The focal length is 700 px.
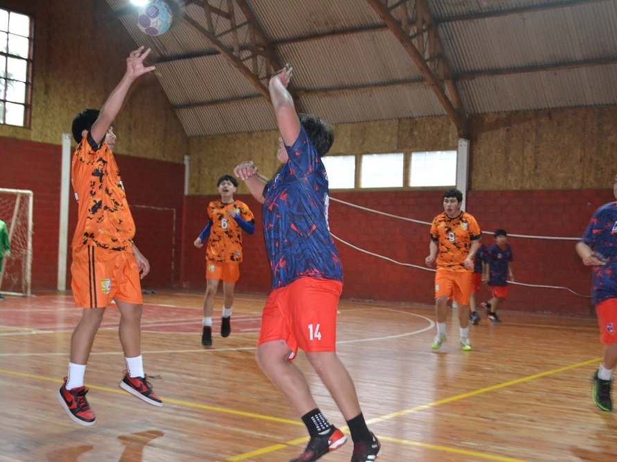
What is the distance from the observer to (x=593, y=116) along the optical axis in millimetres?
16282

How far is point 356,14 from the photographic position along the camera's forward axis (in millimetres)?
17211

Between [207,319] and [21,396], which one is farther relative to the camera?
[207,319]

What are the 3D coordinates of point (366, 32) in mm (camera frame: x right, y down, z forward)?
(1442, -4946, 17443)

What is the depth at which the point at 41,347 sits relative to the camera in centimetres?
828

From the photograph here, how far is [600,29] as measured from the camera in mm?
14926

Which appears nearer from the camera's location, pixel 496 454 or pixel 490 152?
pixel 496 454

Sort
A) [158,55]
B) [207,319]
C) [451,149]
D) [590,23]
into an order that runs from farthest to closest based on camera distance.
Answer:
1. [158,55]
2. [451,149]
3. [590,23]
4. [207,319]

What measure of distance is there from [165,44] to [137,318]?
1735 cm

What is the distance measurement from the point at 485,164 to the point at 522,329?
5.88m

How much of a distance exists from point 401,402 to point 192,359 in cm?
289

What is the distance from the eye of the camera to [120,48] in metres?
20.9

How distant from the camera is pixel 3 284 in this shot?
59.0 feet

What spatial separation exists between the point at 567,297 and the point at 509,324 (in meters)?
3.42

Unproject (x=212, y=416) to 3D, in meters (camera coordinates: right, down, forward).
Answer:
(-0.68, 1.32, 4.99)

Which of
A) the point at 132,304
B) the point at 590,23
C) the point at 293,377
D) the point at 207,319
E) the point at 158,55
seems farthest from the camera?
the point at 158,55

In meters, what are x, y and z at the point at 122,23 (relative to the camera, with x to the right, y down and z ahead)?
(-5.51, -6.15, 20.85)

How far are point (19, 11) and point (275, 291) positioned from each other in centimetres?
1748

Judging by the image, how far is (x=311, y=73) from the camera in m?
19.2

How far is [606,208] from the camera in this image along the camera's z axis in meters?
5.74

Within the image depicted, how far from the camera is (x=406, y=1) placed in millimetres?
15883

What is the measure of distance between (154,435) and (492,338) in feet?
25.5

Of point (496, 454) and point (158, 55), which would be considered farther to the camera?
point (158, 55)
